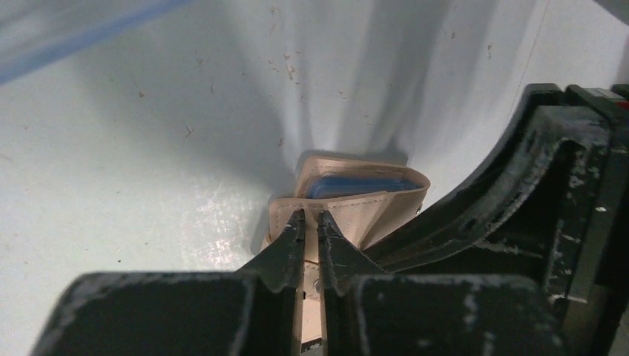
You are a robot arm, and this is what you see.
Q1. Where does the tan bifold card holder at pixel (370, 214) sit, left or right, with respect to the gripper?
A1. right

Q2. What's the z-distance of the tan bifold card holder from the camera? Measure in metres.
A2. 0.163

